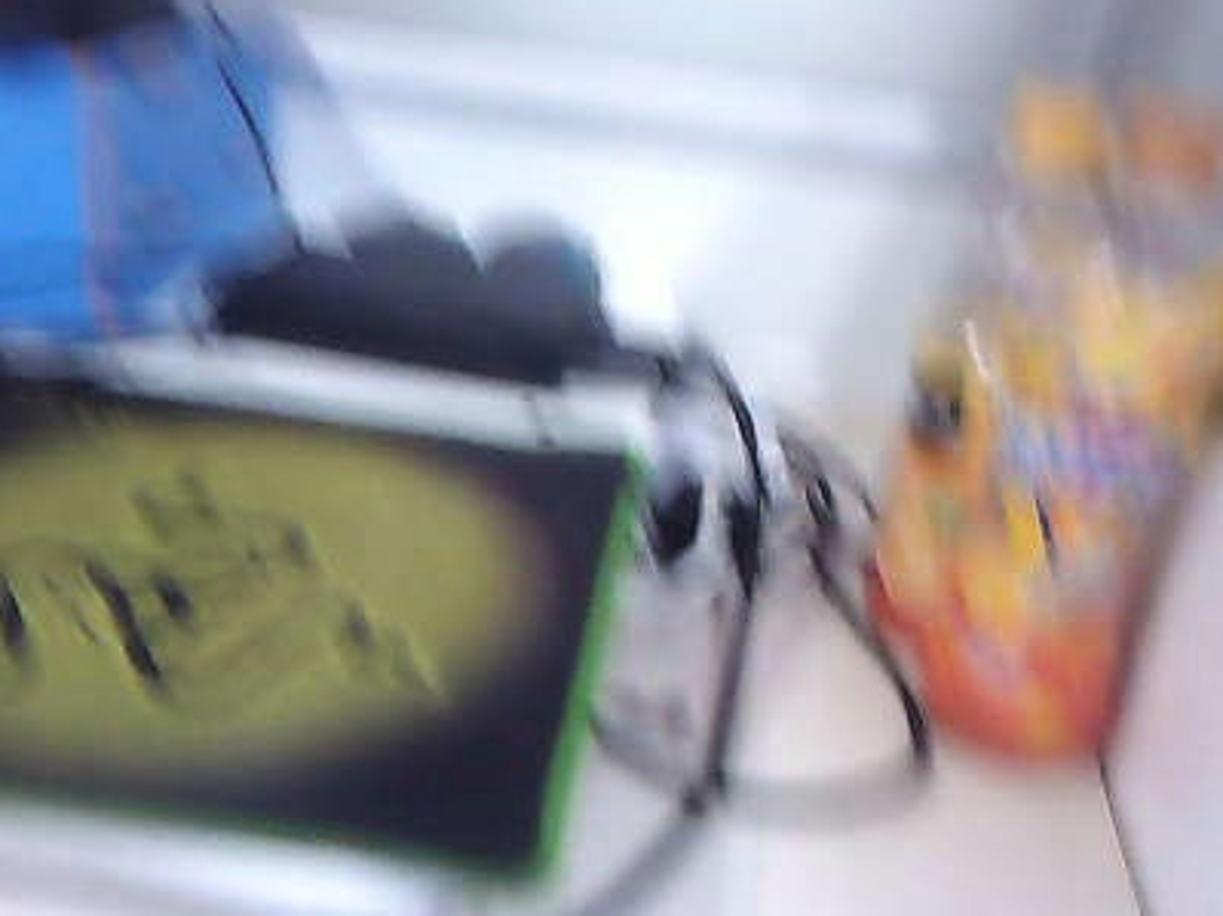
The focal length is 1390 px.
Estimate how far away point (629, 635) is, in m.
0.528
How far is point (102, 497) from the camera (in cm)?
45.7
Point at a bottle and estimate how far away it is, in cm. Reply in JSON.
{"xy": [1074, 350], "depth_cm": 41.6}
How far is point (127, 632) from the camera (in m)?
0.389
